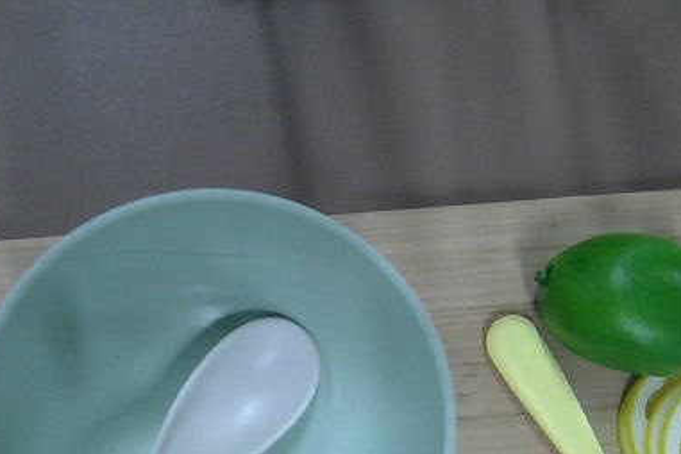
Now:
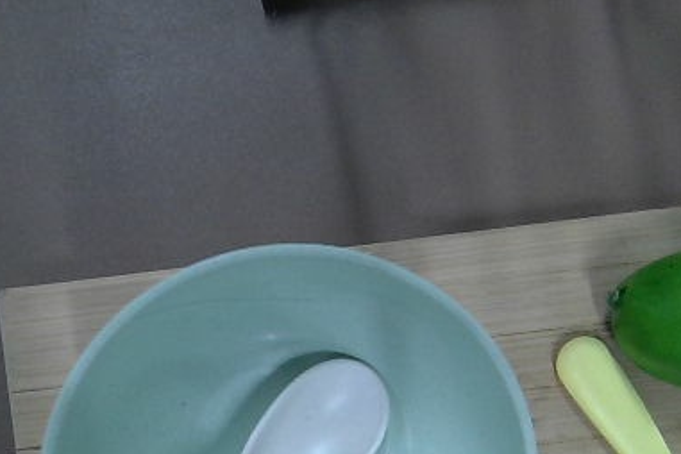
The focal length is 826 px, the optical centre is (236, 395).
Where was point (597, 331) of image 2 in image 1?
[526, 311]
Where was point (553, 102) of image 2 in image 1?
[492, 89]
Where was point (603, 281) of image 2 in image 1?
[533, 262]
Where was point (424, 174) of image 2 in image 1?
[366, 152]
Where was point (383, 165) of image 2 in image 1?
[326, 141]
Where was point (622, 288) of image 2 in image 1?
[550, 267]
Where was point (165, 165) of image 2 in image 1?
[111, 130]
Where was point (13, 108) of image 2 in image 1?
out of view
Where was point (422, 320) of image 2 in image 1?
[351, 276]
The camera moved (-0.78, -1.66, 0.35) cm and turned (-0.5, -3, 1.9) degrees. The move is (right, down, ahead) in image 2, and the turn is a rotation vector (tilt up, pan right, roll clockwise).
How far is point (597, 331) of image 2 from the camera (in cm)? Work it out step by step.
In image 1: (526, 311)
Lens distortion: small
Corrected for the turn = (526, 311) rotated by (0.5, 3, -1.9) degrees = (573, 291)
Shift in y = 291 - 331 = -40 px
Pixels from centre = 291 - 395 = -104 px
Depth = (focal length * move down - pixels from centre * move ahead) / shift = (826 * (-1.66) - (-104) * 0.35) / (-40) = (-1371.16 - (-36.4)) / (-40) = -1334.76 / (-40) = 33.4 cm
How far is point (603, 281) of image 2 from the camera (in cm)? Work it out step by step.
In image 1: (533, 262)
Lens distortion: small
Corrected for the turn = (533, 262) rotated by (0.5, 3, -1.9) degrees = (578, 241)
Shift in y = 241 - 281 = -40 px
Pixels from centre = 241 - 395 = -154 px
Depth = (focal length * move down - pixels from centre * move ahead) / shift = (826 * (-1.66) - (-154) * 0.35) / (-40) = (-1371.16 - (-53.9)) / (-40) = -1317.26 / (-40) = 32.9 cm
